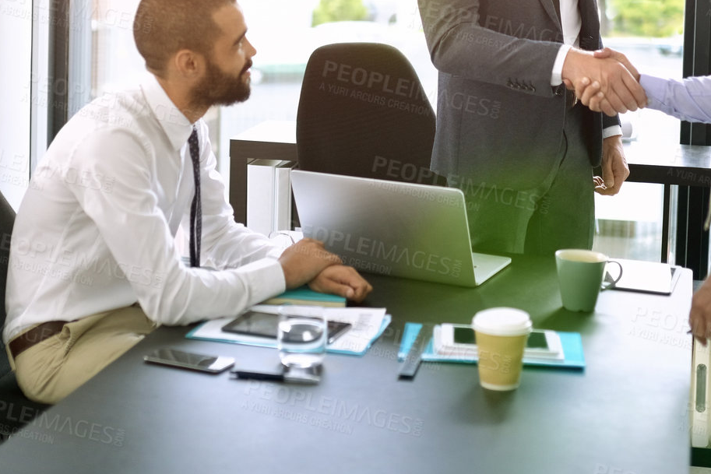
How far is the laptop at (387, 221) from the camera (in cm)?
193.8
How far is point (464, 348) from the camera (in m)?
1.650
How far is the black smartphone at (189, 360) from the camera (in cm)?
157.6
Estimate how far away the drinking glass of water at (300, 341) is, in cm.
159.7
